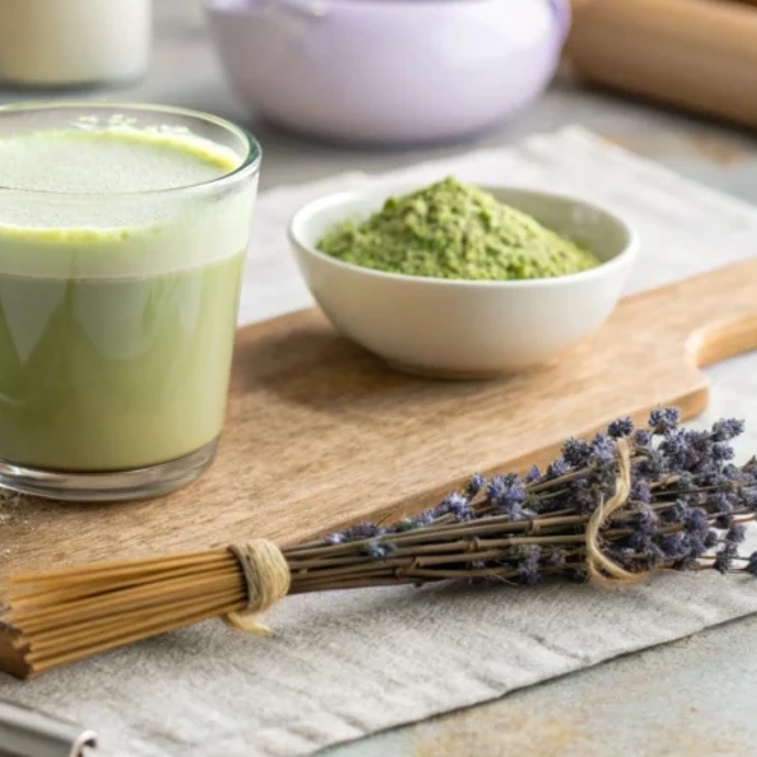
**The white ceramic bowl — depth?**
786mm

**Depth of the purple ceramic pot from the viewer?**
1026mm

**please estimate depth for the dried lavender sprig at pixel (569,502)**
707mm

